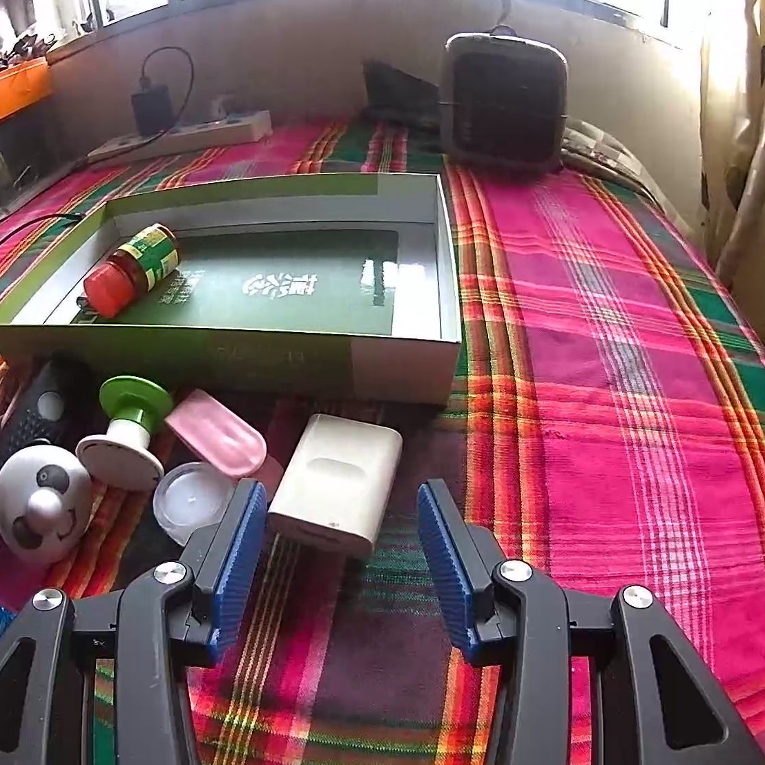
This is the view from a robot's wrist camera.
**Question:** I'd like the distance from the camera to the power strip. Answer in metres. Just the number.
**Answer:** 0.435

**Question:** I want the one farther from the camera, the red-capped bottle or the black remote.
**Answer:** red-capped bottle

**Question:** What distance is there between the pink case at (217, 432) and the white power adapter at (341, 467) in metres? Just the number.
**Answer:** 0.042

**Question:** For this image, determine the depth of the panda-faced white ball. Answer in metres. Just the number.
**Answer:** 0.117

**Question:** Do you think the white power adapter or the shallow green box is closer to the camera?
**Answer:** white power adapter

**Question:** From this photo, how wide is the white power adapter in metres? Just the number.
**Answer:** 0.032

